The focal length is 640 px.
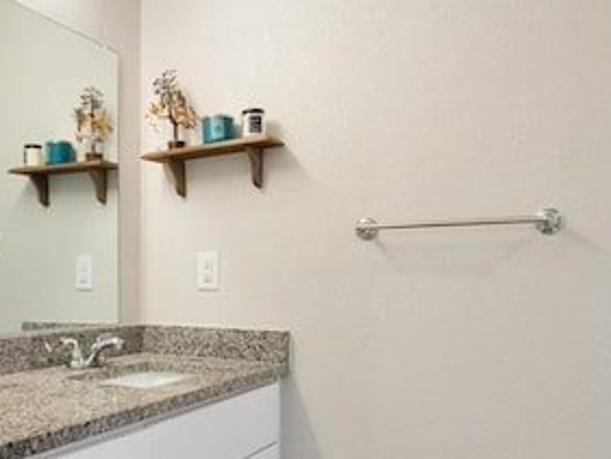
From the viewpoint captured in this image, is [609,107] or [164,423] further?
[609,107]

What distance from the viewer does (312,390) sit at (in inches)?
73.5

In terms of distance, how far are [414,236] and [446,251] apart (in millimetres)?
91

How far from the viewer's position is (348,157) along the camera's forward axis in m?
1.87

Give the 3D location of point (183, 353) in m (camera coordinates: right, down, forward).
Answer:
(-0.39, 0.40, 1.99)

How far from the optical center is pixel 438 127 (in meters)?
1.79

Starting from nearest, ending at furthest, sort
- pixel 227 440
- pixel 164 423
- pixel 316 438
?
pixel 164 423 → pixel 227 440 → pixel 316 438

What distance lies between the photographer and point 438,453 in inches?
68.5

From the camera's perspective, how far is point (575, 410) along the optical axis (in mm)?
1645

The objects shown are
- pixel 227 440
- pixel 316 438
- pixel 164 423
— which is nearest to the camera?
pixel 164 423

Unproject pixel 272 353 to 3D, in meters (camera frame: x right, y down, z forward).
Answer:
(-0.10, 0.37, 1.89)

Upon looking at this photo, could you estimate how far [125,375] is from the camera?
170 centimetres

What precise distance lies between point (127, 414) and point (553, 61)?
1.30 meters

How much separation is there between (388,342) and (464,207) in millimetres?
403

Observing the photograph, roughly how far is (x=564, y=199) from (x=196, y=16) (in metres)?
1.20

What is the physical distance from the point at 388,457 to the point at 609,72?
1081mm

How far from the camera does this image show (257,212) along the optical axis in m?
1.95

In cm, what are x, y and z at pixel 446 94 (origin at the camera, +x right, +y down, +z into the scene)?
(34, -34, 179)

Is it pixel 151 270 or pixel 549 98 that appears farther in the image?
pixel 151 270

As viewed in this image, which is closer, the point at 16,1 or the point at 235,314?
the point at 16,1

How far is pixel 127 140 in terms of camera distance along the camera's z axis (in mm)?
2053

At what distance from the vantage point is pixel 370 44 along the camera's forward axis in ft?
6.15

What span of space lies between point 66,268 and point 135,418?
0.78 meters
